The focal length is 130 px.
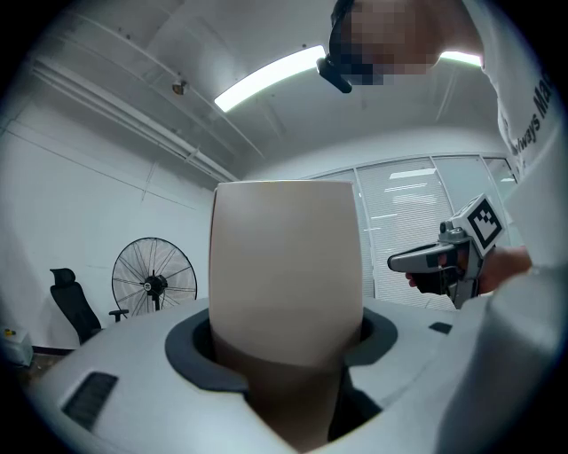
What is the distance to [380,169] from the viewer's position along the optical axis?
1547 millimetres

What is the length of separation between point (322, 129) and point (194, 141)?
2.488 metres

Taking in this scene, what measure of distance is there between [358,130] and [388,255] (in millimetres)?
2020

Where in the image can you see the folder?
[287,265]

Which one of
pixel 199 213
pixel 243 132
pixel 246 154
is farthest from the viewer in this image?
pixel 246 154

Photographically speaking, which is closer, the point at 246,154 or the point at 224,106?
the point at 224,106

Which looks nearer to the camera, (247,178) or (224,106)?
(224,106)

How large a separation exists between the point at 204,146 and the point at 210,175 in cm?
76.5

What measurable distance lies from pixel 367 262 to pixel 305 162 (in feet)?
5.757

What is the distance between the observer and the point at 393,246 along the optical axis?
4.270 feet

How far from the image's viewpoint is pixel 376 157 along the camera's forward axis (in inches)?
62.90

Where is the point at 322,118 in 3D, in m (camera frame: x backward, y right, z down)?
(-2.195, 0.755, -2.136)

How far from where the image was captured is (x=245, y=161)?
2796mm

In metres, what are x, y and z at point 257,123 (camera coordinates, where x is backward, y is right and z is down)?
(-2.389, -0.561, -2.142)

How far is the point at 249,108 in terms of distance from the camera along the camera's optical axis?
2069mm

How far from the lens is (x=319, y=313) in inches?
2.66

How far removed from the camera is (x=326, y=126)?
211.0 centimetres

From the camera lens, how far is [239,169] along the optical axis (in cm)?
280.9
